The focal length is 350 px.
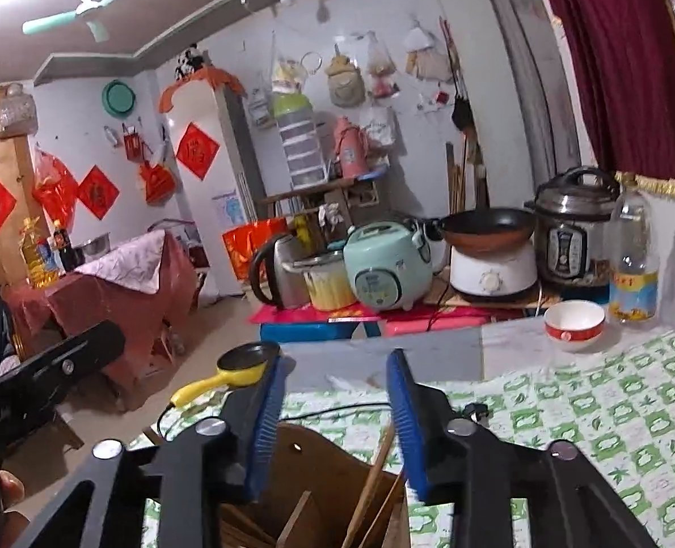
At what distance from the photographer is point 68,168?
1935 mm

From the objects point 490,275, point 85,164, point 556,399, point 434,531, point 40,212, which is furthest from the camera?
point 85,164

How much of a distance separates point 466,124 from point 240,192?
1598 millimetres

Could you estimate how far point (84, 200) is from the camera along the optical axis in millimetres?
2088

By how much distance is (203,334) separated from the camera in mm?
2239

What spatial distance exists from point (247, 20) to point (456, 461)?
9.707 feet

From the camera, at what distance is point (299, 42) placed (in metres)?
2.104

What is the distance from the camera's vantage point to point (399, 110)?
2119 millimetres

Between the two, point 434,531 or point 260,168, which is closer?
point 434,531

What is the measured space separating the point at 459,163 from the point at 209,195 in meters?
1.782

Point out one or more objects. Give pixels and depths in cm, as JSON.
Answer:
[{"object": "bottle", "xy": [633, 262], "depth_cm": 46.3}, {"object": "red-and-white bowl", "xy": [573, 323], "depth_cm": 50.8}]

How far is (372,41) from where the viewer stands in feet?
6.452

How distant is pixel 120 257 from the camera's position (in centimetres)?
148.4

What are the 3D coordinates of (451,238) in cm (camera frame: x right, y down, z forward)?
(25.7, -8.1, 75.9)

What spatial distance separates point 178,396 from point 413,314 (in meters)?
0.578

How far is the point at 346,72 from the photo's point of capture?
2.071 meters

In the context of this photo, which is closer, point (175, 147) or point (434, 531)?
point (434, 531)

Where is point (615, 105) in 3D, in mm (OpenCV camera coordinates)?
(689, -417, 582)
